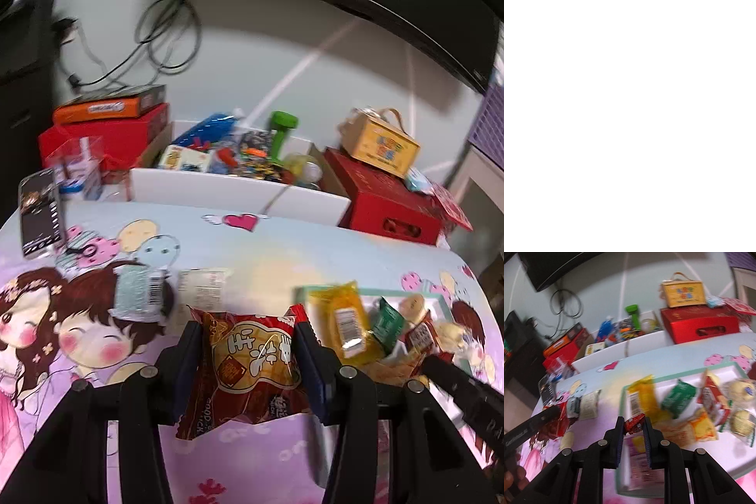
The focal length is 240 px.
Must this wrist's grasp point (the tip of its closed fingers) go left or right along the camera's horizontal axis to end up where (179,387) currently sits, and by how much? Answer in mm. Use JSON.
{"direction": "left", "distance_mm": 22}

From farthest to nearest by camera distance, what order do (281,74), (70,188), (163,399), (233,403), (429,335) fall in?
(281,74), (70,188), (429,335), (233,403), (163,399)

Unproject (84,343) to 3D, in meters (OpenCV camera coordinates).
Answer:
(-0.178, 0.094, 0.193)

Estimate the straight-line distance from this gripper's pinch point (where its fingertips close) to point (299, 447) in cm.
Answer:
16.1

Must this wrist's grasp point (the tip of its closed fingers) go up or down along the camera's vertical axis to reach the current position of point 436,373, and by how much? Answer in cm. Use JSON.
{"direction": "down", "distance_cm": 4.5}

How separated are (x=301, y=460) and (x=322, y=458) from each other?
0.076 ft

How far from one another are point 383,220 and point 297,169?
0.237 m

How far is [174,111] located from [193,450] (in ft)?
2.413

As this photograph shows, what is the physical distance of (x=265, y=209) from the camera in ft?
1.428

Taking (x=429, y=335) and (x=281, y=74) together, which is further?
(x=281, y=74)

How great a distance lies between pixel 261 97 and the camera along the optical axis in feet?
1.833

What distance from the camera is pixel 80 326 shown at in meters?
0.204

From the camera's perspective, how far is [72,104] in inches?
14.32

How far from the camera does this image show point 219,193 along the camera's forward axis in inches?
16.11

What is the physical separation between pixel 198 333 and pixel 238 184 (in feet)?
1.094

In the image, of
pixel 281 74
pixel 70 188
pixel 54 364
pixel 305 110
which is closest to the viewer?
pixel 54 364

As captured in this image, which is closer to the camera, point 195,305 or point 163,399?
point 163,399

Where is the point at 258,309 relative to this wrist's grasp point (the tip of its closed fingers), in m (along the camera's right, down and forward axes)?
(0.012, 0.025, 0.147)

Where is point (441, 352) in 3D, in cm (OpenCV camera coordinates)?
(25.1, 12.6, 21.8)

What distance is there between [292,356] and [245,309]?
0.170 metres

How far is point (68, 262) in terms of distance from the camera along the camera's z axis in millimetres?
252

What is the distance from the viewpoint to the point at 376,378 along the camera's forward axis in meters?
0.206

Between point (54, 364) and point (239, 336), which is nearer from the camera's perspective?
point (239, 336)

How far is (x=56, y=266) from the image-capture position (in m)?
0.244

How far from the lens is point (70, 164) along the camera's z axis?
40.2 centimetres

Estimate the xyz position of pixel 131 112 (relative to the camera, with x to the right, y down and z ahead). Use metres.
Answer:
(-0.254, -0.303, 0.399)

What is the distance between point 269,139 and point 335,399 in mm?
633
